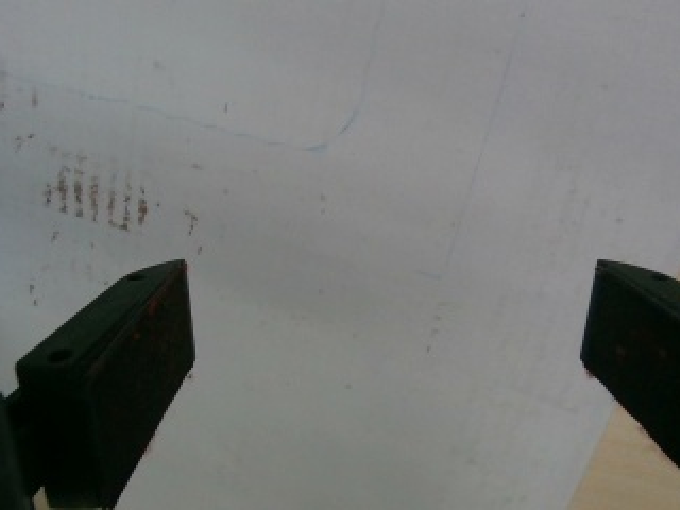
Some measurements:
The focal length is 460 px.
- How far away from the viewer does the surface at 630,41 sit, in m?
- Roughly 0.237 m from the viewpoint.
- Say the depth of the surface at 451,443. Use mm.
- Estimated at 307 mm.
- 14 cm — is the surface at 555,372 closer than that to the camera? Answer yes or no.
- no
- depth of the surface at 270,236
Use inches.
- Somewhere near 11.6 in.
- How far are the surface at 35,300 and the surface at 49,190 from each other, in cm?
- Roughly 8.5 cm in a straight line.
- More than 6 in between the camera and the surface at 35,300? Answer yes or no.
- yes
